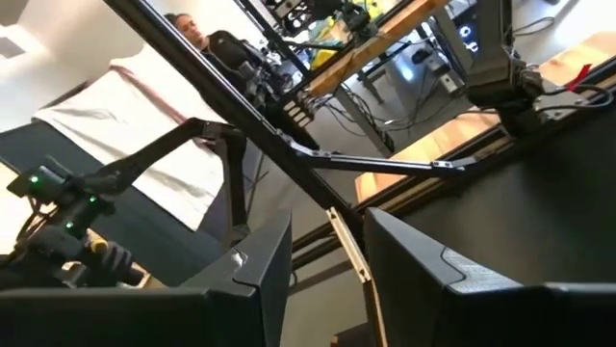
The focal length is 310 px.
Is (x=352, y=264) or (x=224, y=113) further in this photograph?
(x=352, y=264)

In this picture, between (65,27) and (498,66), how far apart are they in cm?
377.4

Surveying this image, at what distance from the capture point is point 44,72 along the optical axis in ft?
9.921

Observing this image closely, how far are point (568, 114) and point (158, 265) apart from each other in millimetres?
2354

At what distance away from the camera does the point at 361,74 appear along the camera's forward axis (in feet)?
8.470

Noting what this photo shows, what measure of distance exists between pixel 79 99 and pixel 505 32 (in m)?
2.675

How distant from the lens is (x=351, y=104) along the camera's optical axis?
156.1 cm

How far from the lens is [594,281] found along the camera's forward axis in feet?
1.186

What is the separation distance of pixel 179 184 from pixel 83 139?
735 mm

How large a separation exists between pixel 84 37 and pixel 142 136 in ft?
4.454

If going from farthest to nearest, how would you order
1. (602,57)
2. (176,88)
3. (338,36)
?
(176,88) > (338,36) > (602,57)

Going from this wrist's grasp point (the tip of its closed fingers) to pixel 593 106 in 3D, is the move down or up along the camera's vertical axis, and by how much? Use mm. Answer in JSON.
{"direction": "up", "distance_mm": 116}

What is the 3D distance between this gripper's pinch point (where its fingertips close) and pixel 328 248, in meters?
0.609

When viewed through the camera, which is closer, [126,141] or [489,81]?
[489,81]

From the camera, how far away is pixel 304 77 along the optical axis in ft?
5.360

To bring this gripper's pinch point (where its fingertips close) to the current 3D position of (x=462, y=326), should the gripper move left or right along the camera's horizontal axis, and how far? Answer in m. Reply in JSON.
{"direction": "right", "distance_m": 0.017}

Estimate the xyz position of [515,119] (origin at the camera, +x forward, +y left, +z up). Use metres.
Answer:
(0.517, -0.348, 0.087)

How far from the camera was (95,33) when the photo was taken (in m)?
2.958

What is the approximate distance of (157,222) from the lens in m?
2.325

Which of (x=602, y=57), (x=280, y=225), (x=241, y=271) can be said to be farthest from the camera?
(x=602, y=57)

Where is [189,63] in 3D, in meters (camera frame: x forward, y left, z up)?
(0.437, 0.163, 0.151)

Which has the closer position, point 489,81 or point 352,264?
point 489,81

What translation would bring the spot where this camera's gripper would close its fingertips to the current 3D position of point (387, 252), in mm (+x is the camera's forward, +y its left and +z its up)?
(-22, -12, -4)

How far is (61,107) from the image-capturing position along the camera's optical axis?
2169 mm

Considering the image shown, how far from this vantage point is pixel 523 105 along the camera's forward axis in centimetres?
49.7

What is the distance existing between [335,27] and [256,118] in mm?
1499

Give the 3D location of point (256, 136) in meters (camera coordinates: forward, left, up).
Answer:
(0.529, 0.083, 0.059)
